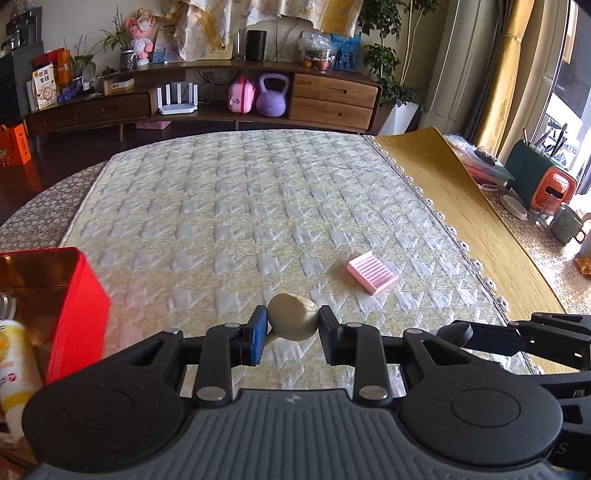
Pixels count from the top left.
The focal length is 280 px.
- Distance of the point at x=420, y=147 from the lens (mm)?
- 549 millimeters
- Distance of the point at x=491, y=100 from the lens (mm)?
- 1109 millimeters
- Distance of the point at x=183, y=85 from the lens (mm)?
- 1424 millimeters
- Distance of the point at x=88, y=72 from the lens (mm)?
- 1301 millimeters
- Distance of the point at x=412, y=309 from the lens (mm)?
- 253 millimeters
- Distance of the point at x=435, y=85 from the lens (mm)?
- 1381 millimeters
